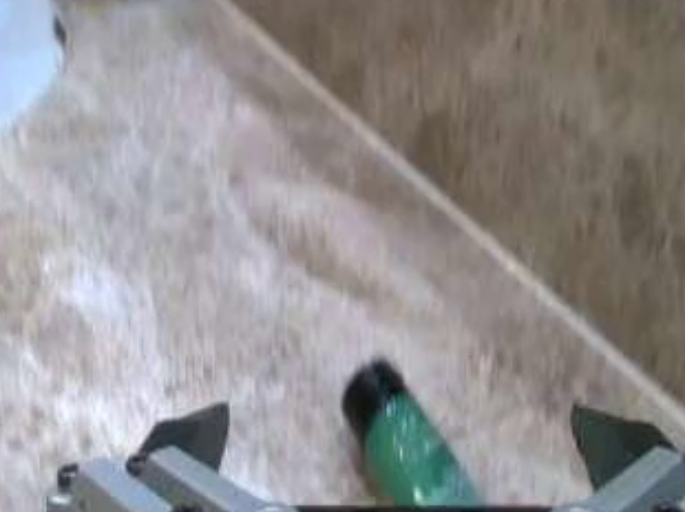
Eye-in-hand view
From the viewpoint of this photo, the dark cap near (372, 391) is 0.262 metres away.
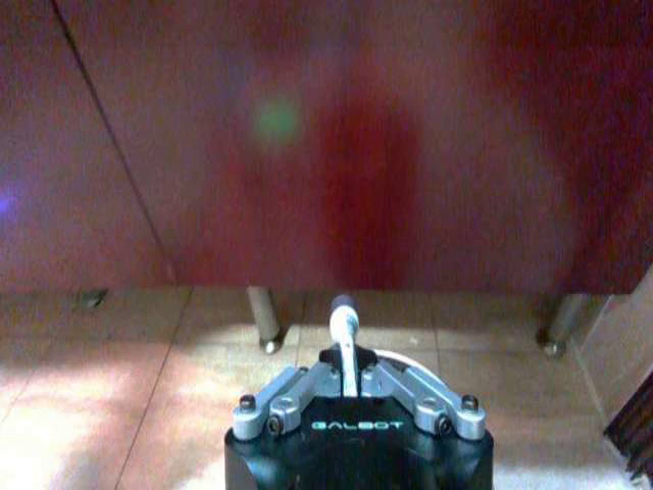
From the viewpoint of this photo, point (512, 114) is 0.394 metres away.
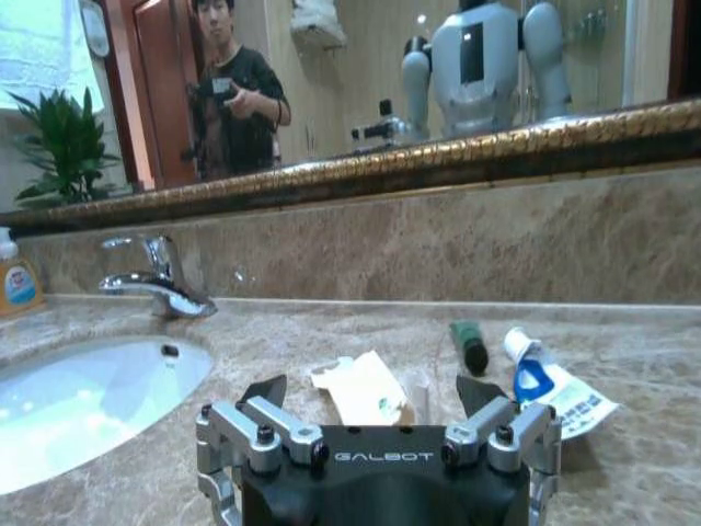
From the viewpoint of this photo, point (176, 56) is 2.180 metres away.
